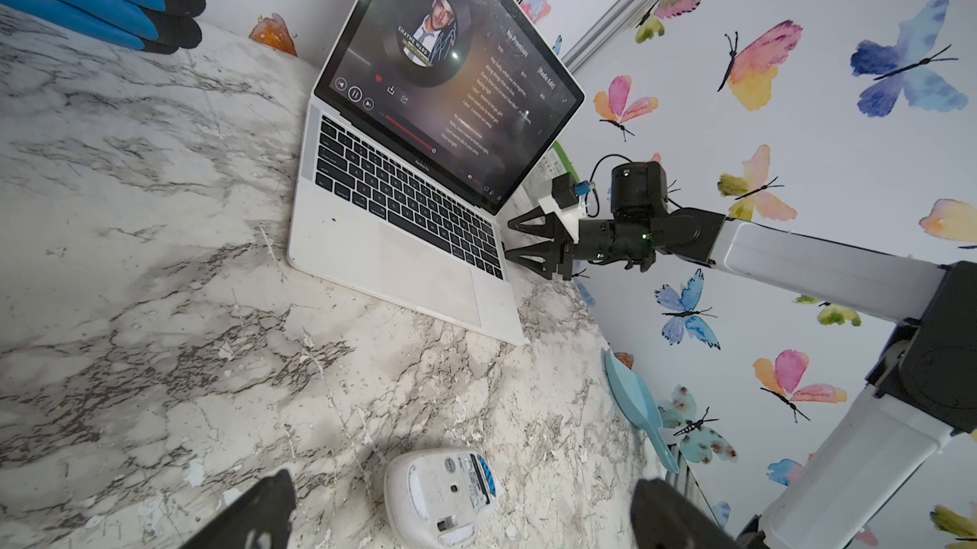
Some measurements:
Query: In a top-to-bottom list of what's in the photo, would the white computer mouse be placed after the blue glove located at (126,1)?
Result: yes
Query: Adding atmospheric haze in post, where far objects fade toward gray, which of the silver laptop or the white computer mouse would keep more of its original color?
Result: the white computer mouse
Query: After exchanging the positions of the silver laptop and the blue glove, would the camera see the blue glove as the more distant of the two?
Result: yes
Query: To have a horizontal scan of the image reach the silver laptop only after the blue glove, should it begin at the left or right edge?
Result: left
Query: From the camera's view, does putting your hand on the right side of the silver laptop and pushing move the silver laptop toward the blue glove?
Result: yes
